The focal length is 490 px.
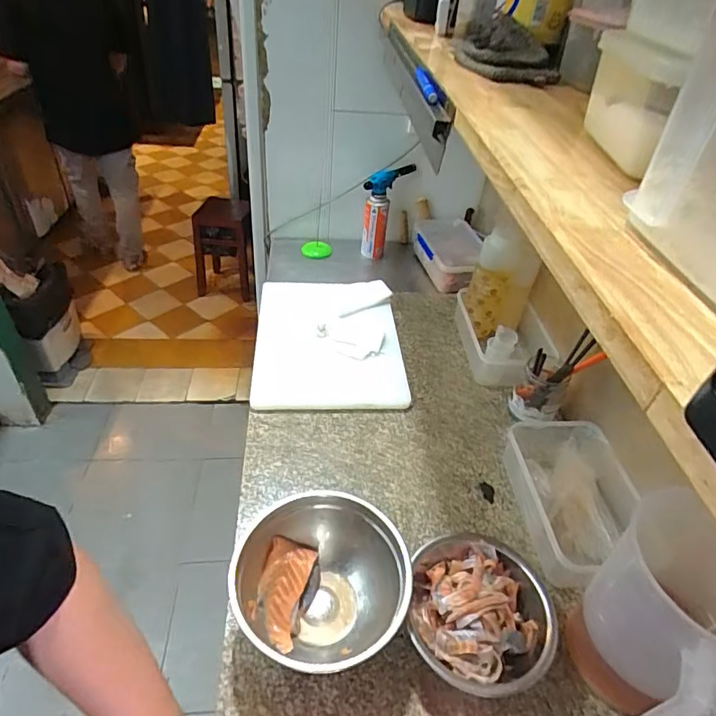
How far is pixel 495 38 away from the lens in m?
0.73

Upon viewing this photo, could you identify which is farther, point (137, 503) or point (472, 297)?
point (137, 503)

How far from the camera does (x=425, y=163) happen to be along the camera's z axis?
1.27 metres

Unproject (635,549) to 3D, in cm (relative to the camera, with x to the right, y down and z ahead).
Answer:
(29.8, 20.5, 52.6)

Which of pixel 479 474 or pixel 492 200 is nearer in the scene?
pixel 479 474

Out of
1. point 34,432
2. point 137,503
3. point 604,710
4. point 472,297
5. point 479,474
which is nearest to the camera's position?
point 604,710

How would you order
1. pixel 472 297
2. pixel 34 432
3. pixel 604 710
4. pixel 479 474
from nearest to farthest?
1. pixel 604 710
2. pixel 479 474
3. pixel 472 297
4. pixel 34 432

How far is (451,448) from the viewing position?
879 mm

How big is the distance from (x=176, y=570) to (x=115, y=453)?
2.122ft

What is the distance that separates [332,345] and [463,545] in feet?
1.64

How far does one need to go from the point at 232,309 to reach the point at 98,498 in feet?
4.04

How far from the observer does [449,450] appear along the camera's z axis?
874 mm

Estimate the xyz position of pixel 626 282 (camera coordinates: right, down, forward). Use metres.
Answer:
(0.147, -0.041, 0.268)

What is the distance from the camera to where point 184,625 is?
1.58m

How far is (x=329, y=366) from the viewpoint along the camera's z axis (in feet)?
3.44

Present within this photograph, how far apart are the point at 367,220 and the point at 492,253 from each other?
417mm

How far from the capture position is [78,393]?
2.24 meters

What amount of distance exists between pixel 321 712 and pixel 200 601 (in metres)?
1.21

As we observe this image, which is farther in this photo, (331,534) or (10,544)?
(331,534)

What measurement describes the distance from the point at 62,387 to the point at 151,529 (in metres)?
0.90

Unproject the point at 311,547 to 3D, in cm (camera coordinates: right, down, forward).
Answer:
(-6.5, 26.5, 68.6)

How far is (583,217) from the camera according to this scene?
12.88 inches

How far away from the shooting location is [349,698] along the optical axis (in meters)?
0.58
